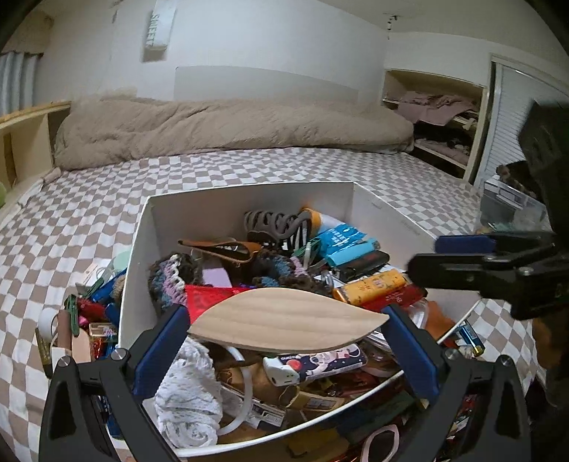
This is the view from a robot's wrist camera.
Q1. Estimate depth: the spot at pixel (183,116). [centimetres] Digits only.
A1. 81.2

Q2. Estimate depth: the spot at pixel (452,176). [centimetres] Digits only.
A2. 103.9

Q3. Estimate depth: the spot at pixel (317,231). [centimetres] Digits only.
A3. 31.8

